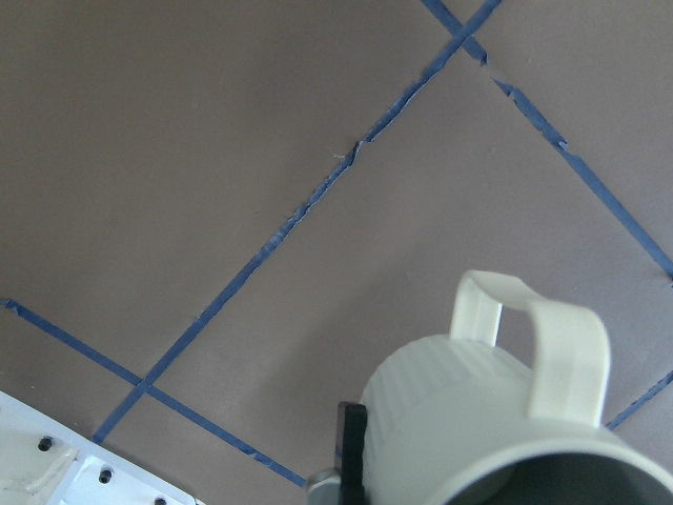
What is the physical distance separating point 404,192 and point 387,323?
4.73 inches

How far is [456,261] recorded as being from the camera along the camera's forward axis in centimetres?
42.3

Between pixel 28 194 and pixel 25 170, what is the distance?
0.058 ft

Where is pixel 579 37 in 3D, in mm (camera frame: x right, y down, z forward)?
(183, -164, 367)

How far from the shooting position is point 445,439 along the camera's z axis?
215 mm

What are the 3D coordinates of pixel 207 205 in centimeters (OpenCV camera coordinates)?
(-10.2, -3.9, 38.5)

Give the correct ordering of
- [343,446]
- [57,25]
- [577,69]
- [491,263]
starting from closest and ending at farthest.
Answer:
[343,446], [57,25], [577,69], [491,263]

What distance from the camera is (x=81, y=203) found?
376 millimetres

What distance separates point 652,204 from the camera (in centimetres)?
42.1

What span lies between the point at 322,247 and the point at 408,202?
80 millimetres

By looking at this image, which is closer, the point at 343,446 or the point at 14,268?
the point at 343,446

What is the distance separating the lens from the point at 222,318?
0.422m

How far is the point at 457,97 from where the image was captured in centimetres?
37.4

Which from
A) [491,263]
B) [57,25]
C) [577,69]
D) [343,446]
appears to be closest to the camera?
[343,446]

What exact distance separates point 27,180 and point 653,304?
54.6 centimetres

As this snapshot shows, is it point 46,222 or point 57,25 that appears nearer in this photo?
point 57,25

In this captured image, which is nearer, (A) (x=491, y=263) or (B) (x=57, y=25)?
(B) (x=57, y=25)

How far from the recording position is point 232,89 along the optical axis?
357 mm

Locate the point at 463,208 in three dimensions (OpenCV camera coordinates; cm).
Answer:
(10.5, -3.9, 40.6)

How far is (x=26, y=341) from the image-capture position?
0.411 metres

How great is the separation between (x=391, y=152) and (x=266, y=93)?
10.5 centimetres

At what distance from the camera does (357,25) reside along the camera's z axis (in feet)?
1.148

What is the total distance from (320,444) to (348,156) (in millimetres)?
280
